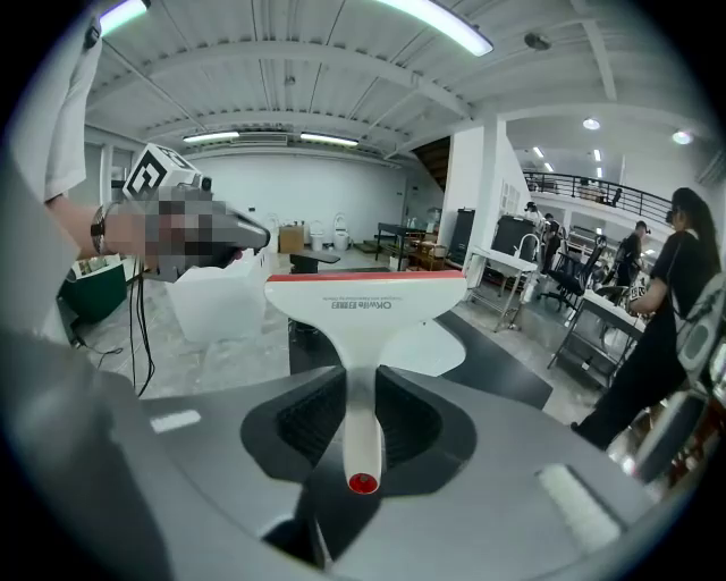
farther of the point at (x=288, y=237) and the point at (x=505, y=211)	the point at (x=288, y=237)
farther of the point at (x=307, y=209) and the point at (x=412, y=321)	the point at (x=307, y=209)
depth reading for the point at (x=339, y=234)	472 centimetres
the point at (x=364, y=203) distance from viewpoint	484 centimetres
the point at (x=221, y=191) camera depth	350 centimetres
